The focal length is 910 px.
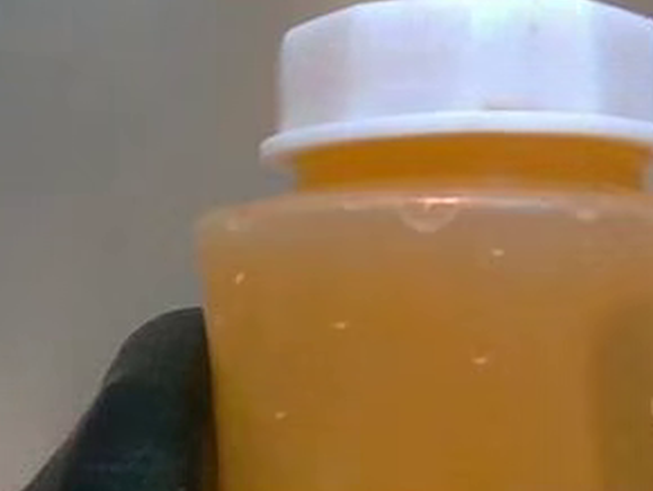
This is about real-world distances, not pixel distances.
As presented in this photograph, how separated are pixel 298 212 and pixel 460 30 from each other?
18 millimetres

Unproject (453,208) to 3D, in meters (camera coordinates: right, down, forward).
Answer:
(0.009, -0.002, 0.061)

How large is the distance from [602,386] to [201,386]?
32 millimetres

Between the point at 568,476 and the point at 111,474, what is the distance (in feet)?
0.105

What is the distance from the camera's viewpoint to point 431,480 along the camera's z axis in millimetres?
62

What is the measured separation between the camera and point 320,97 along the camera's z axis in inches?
2.80

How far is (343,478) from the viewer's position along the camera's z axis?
0.211 ft

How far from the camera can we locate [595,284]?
61 millimetres

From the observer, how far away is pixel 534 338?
0.060 m

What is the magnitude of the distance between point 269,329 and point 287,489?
1.2 cm

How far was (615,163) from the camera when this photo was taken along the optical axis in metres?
0.068

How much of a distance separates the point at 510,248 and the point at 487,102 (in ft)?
0.038

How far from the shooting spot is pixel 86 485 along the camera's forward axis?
0.206 ft

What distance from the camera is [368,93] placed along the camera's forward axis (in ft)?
0.223

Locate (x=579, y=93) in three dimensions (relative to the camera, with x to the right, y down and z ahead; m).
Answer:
(0.019, -0.011, 0.067)

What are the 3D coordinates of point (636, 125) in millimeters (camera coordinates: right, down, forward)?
(24, -9, 68)

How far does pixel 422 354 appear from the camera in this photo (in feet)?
0.203
